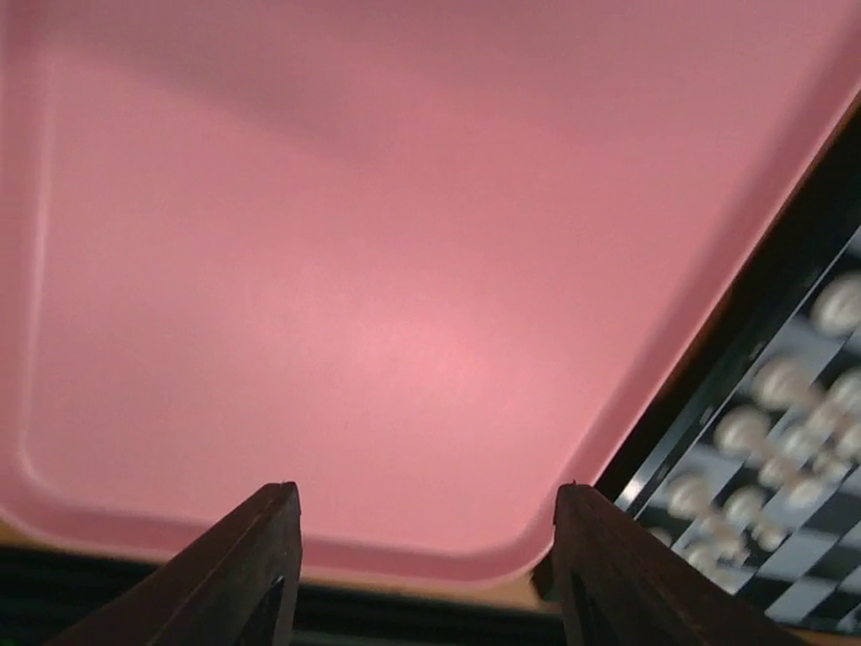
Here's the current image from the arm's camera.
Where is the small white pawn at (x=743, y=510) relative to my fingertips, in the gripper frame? Right: 147 mm, then down: 109 mm, then forward: 114 mm.
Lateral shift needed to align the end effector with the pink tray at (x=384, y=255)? Left: 15 mm.
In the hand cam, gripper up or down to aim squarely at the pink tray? Up.
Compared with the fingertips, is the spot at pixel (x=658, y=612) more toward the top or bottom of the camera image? Bottom.
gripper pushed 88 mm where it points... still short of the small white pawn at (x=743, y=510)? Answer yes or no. Yes.
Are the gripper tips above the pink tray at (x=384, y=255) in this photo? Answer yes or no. No.
